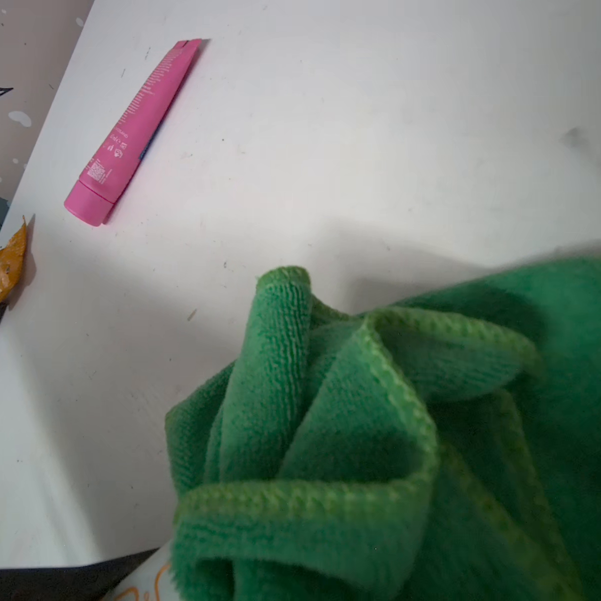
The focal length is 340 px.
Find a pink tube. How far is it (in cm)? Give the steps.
Location: (138, 131)
Edges: (80, 219), (188, 40)
Apparent size = √((188 − 80)² + (219 − 40)²) = 209 px
Physical size ≈ 13.5 cm
Distance from the camera = focal length × physical size ÷ apparent size = 340 × 13.5 ÷ 209 = 22.0 cm
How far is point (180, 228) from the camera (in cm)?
18.0
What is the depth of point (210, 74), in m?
0.201
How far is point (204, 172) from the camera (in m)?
0.178
